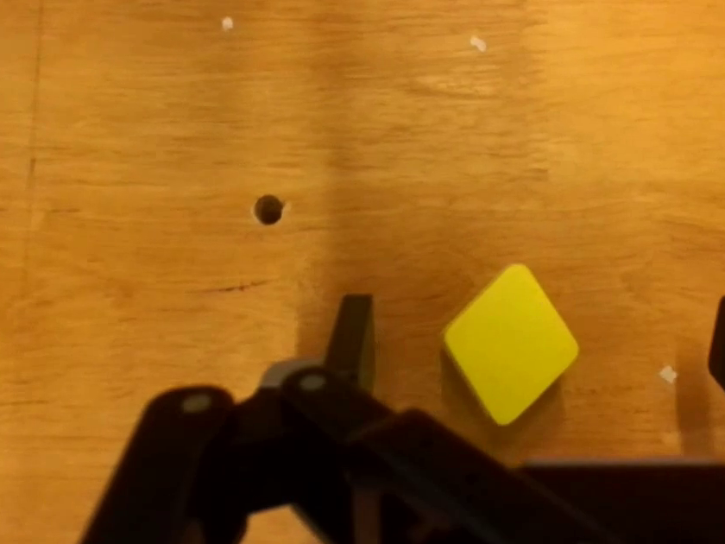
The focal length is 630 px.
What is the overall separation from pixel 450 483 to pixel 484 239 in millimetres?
123

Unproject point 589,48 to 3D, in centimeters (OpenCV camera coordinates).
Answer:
(7.4, -7.3, 19.9)

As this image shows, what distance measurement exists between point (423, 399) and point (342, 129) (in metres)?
0.091

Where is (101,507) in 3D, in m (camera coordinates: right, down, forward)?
(-0.034, 0.031, 0.088)

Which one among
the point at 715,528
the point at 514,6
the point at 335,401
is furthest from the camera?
the point at 514,6

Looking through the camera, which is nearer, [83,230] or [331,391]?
[331,391]

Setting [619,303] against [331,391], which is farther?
[619,303]

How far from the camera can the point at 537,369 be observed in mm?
174

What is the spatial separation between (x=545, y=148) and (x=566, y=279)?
0.043 meters

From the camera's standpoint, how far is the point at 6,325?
21.9 cm

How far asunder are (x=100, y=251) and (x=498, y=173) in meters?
0.131

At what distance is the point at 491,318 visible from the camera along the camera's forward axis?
177mm

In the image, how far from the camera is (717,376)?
15.0 cm

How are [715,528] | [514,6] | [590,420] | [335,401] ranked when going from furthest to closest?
[514,6] → [590,420] → [335,401] → [715,528]

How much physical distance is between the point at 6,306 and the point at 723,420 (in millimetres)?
228

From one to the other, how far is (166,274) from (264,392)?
0.102 meters

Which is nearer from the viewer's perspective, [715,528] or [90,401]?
[715,528]

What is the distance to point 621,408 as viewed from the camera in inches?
7.18

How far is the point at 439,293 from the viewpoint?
196 millimetres

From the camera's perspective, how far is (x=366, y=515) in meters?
0.098

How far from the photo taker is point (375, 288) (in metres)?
0.200

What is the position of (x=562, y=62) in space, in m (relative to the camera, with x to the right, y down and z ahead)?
(0.065, -0.068, 0.200)

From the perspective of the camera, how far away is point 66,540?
0.206 meters
